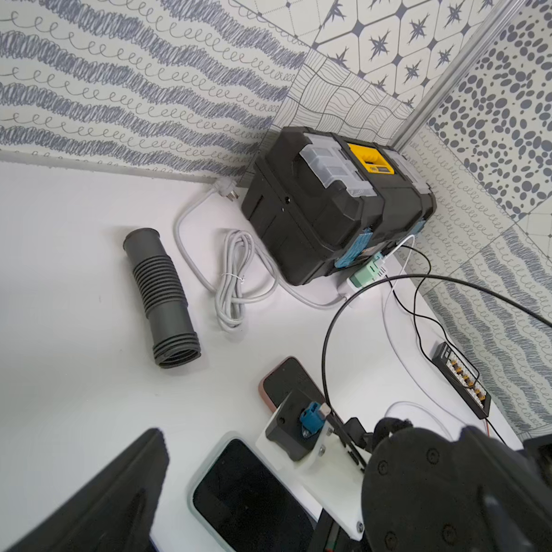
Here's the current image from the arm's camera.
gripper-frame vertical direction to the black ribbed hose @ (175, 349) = Down.
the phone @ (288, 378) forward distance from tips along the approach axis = 248 millimeters.
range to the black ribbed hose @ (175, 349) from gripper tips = 273 millimeters.
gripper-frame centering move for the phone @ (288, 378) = Left: 32 millimeters, down: 223 millimeters.
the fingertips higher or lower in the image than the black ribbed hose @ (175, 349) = Lower.
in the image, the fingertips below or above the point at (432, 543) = Above.
